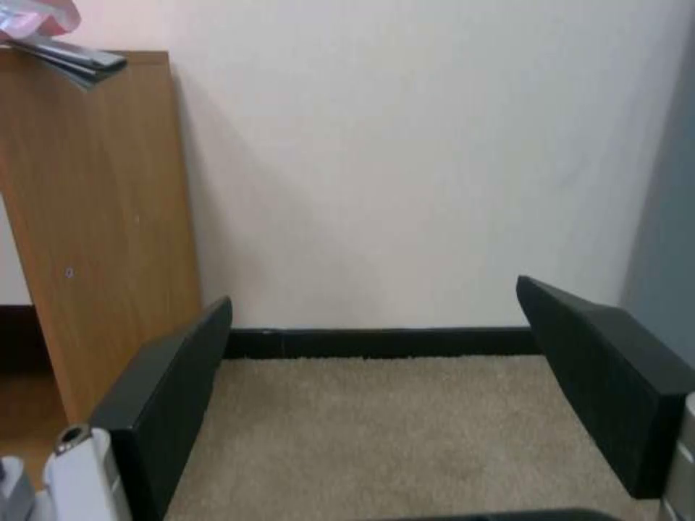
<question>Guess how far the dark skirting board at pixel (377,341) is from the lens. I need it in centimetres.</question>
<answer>It's about 74.7 cm away.</answer>
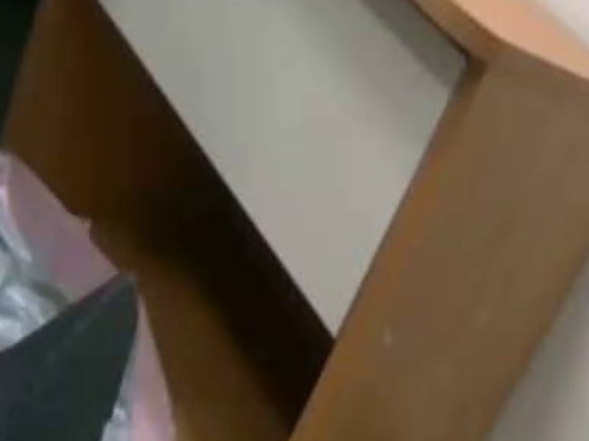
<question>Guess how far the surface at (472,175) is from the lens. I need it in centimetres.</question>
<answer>It's about 42.1 cm away.</answer>
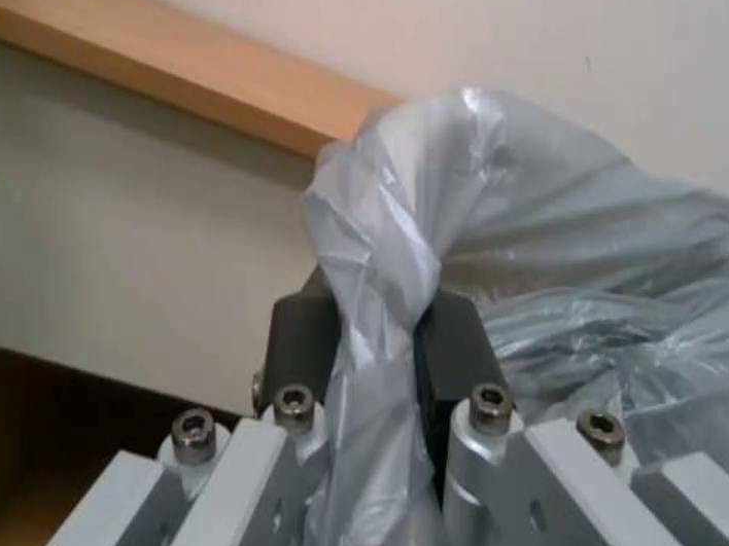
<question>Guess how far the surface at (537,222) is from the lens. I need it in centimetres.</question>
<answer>It's about 14.8 cm away.</answer>
